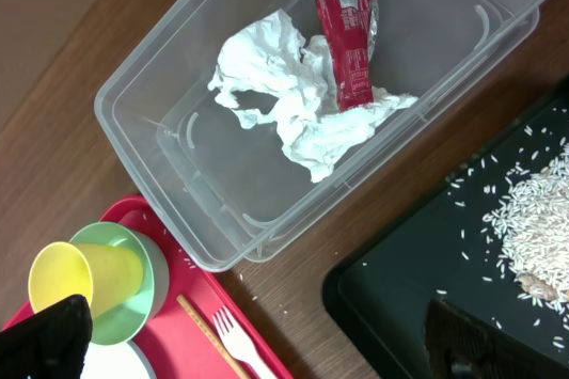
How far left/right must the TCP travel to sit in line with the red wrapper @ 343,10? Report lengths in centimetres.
My estimate is 7.3 cm right.
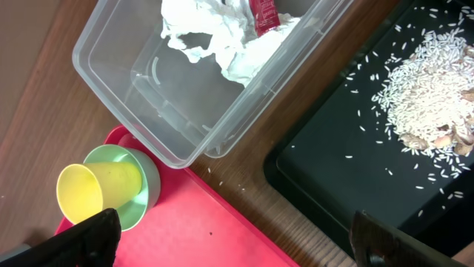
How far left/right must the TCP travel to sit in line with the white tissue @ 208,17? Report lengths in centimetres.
My estimate is 3.0 cm left.
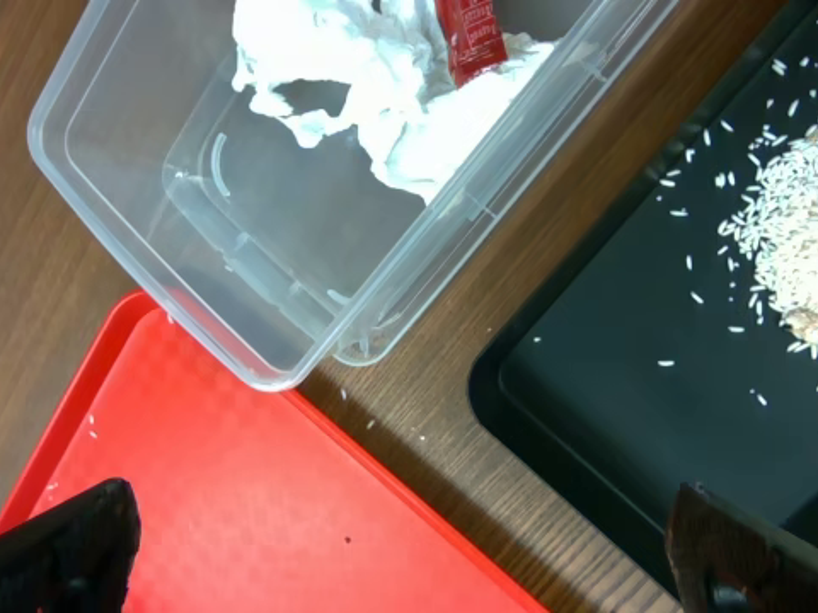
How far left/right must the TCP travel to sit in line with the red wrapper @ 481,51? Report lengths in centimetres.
My estimate is 3.5 cm right.
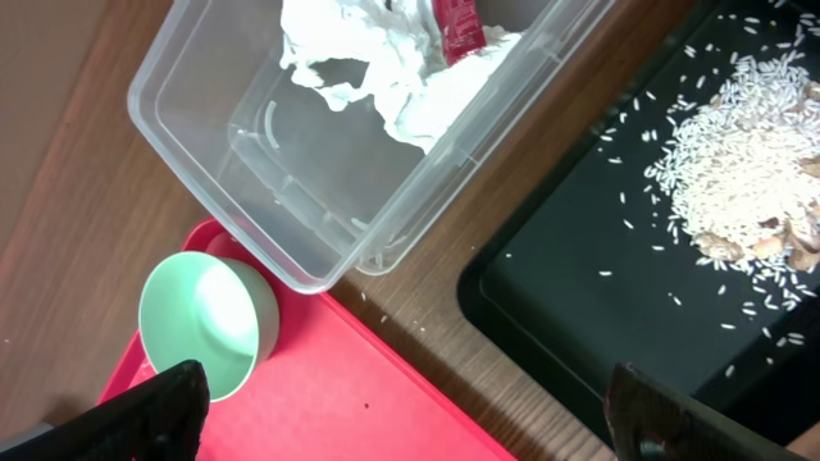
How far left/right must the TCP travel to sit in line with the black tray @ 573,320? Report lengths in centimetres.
My estimate is 11.2 cm right.
